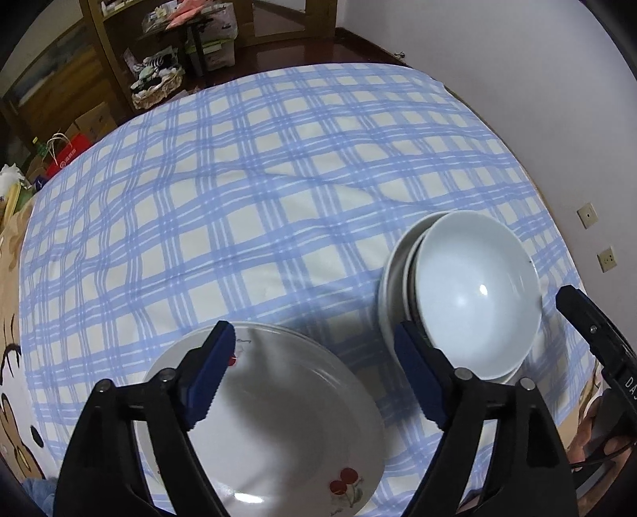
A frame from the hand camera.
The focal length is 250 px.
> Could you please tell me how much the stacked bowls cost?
I'm sorry, but the price of the bowls can't be told from the photo.
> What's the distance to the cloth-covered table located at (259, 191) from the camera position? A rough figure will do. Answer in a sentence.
It's 21 centimetres away.
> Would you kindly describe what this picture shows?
The picture shows a table covered with a checked cloth, holding a plate and a stack of bowls, with black gripper arms in the foreground and some household items in the background.
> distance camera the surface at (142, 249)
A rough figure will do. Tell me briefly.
About 20 centimetres from the camera.
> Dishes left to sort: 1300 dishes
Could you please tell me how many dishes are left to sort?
There are 1300 dishes left to sort.
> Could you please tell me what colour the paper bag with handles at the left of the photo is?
The bag is red.
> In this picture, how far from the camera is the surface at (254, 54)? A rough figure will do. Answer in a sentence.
It's about 120 centimetres away.
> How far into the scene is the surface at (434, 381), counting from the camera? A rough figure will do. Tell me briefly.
Estimated at 7 centimetres.
